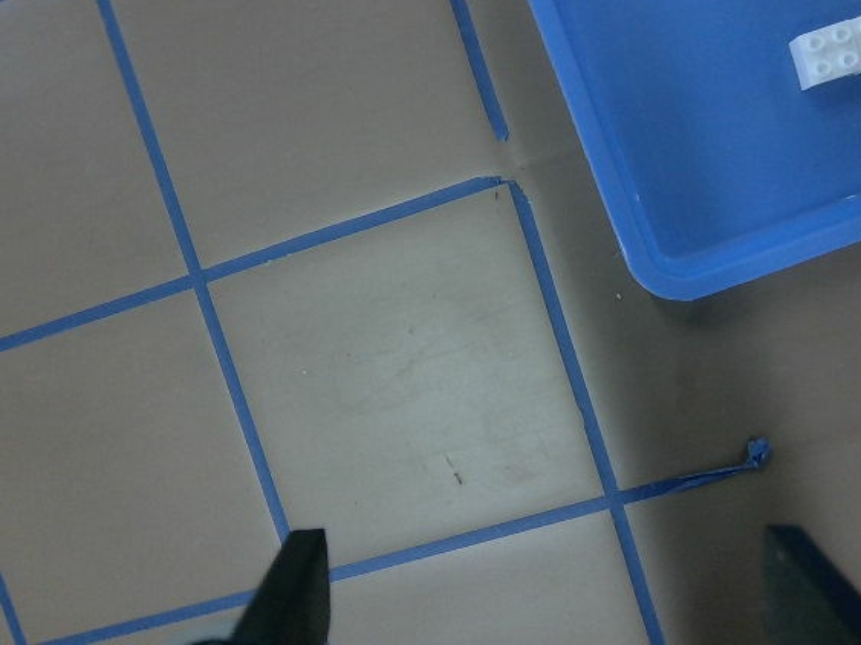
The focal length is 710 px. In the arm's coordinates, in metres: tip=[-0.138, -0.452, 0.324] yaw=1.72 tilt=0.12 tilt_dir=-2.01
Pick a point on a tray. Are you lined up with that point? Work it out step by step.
Tray: at (719, 141)
Spot straight below the gripper: (562, 338)
Offset right in the image ~ 0.106 m
Offset up in the image ~ 0.133 m
Image right, in the arm's axes = (cos(yaw), sin(yaw)) = (cos(1.72), sin(1.72)) = (-0.149, 0.989)
Image up, in the arm's axes = (-sin(yaw), cos(yaw)) = (-0.989, -0.149)
Move = offset right * image right + offset up * image up = 0.106 * (-0.149, 0.989) + 0.133 * (-0.989, -0.149) = (-0.147, 0.085) m
New position = tip + move = (-0.138, -0.452) + (-0.147, 0.085) = (-0.285, -0.367) m
Length of the move = sqrt((-0.147)**2 + 0.085**2) = 0.170 m
Lined up (within 0.02 m)? 0.170 >= 0.02, so no
